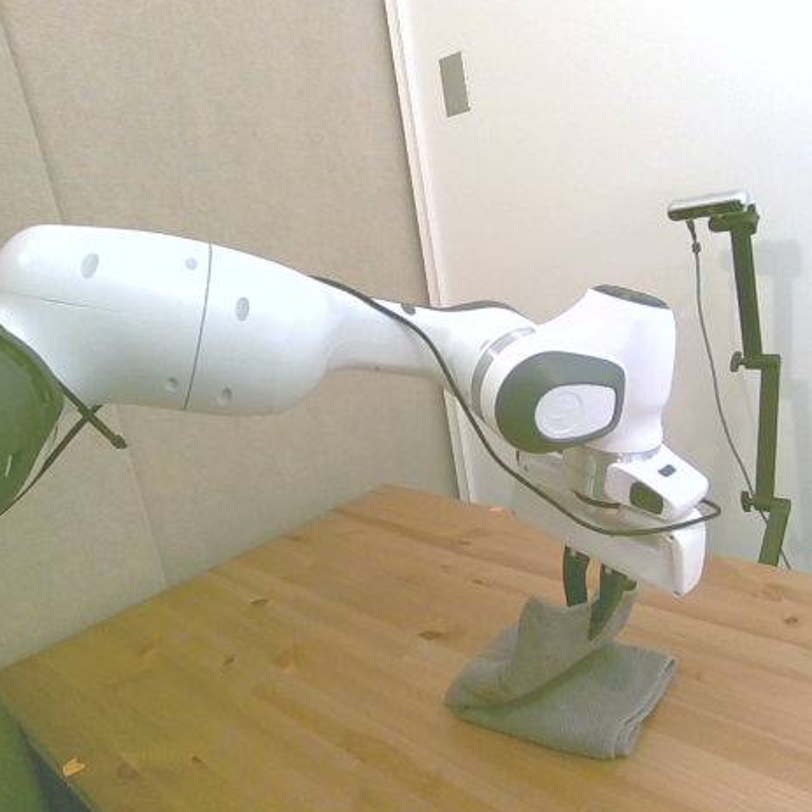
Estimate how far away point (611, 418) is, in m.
0.547
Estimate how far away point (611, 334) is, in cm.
54.4
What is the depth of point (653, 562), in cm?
61.0
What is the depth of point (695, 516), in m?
0.591
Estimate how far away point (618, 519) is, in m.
0.628
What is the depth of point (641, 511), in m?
0.593
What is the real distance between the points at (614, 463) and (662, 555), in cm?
9.2
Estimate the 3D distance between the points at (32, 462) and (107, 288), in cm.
9.9
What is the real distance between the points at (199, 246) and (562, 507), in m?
0.398
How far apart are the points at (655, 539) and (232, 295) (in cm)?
39.8
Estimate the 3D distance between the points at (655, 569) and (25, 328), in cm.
49.5
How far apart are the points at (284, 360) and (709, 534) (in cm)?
38.6
